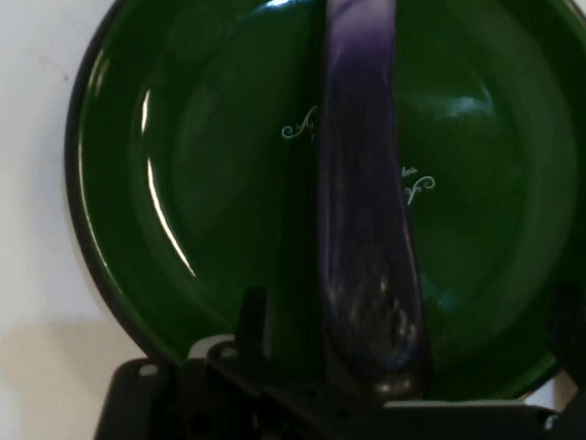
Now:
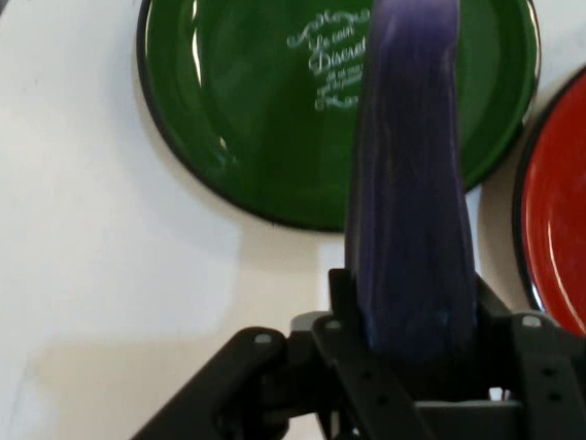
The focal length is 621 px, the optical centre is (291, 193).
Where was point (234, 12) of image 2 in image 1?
[207, 91]
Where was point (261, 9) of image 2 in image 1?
[244, 87]
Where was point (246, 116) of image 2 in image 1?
[227, 239]
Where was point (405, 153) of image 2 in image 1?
moved
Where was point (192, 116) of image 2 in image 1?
[149, 245]
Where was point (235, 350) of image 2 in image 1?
on the gripper
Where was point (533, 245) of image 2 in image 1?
out of view
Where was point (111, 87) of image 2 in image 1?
[35, 198]
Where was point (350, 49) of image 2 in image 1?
hidden
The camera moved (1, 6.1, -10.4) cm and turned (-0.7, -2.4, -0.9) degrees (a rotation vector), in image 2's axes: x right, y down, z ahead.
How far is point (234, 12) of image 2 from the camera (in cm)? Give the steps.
Match in image 1: (207, 91)
Lens distortion: small
Corrected for the turn = (207, 91) rotated by (0.7, 2.4, 0.9) degrees = (235, 83)
Disparity in y = 83 - 12 = 71 px
Pixels from centre = 83 - 193 = -110 px
Depth = (focal length × move down - pixels from centre × move ahead) / disparity = (621 × 6.1 - (-110) × (-10.4)) / 71 = (3788.1 - 1144) / 71 = 2644.1 / 71 = 37.2 cm
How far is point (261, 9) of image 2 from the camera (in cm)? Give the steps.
Match in image 1: (244, 87)
Lens distortion: small
Corrected for the turn = (244, 87) rotated by (0.7, 2.4, 0.9) degrees = (272, 79)
Disparity in y = 79 - 9 = 70 px
Pixels from centre = 79 - 193 = -114 px
Depth = (focal length × move down - pixels from centre × move ahead) / disparity = (621 × 6.1 - (-114) × (-10.4)) / 70 = (3788.1 - 1185.6) / 70 = 2602.5 / 70 = 37.2 cm
